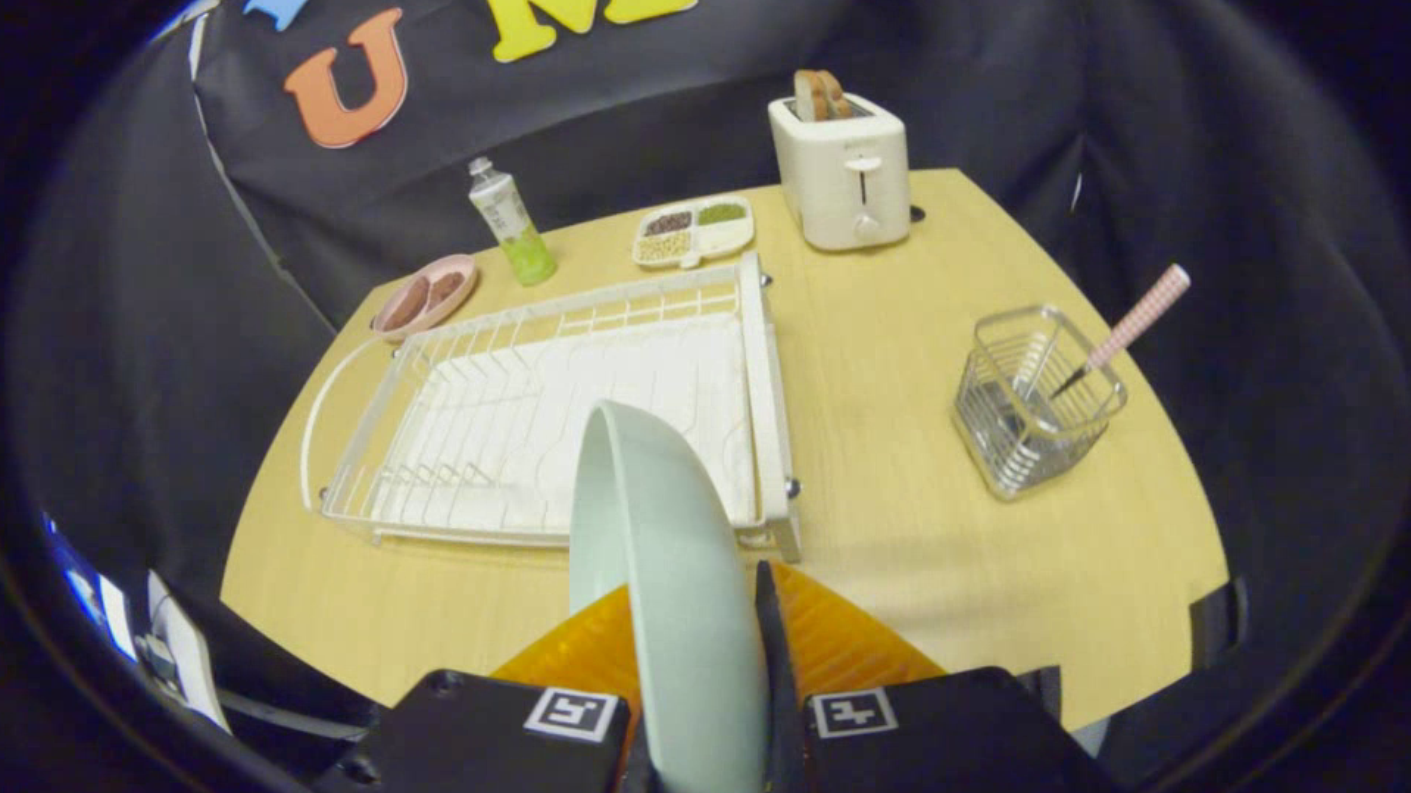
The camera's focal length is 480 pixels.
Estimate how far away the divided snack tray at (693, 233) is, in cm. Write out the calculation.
Physical size ≈ 16.9 cm
Edge pixels: (632, 246), (754, 222)
Size in the image = √((754 − 632)² + (246 − 222)²) = 124 px
Distance = focal length × physical size / size in the image = 480 × 16.9 / 124 = 65.4 cm
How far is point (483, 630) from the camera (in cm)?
27.1
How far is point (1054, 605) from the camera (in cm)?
20.9
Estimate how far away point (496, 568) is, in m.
0.313
